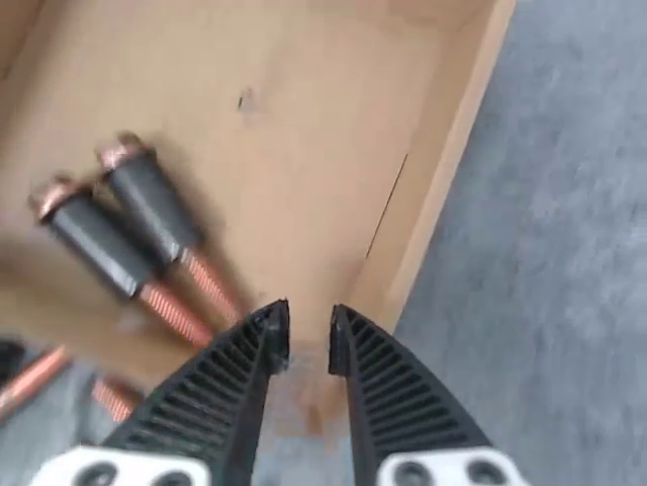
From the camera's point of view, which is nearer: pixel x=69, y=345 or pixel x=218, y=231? pixel x=69, y=345
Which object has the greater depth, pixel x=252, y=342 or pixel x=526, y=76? My answer is pixel x=526, y=76.
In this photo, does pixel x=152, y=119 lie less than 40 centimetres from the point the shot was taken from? Yes.
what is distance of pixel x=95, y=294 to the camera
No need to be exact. About 17 centimetres.
